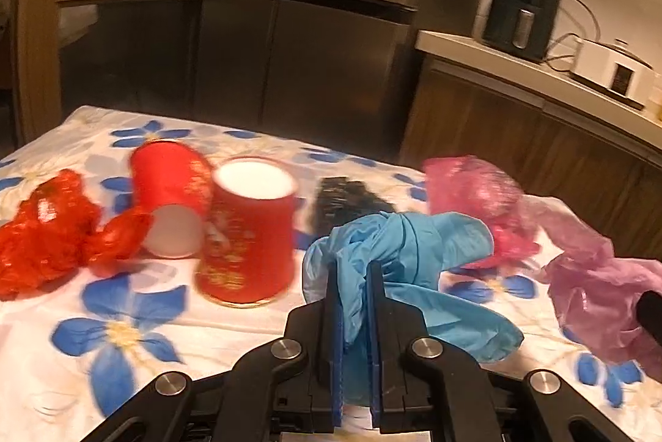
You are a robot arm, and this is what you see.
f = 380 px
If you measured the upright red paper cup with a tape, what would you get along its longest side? approximately 9.8 centimetres
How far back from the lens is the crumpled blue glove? approximately 12.7 centimetres
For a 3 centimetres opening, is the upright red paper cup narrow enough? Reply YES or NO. NO
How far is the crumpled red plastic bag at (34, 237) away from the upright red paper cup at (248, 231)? approximately 14.1 centimetres
